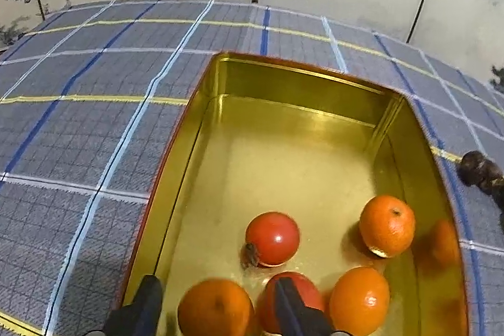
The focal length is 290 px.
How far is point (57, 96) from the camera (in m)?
0.26
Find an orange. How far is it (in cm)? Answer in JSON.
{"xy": [216, 310], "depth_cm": 12.6}
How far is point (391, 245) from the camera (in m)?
0.15
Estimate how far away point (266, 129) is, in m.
0.23
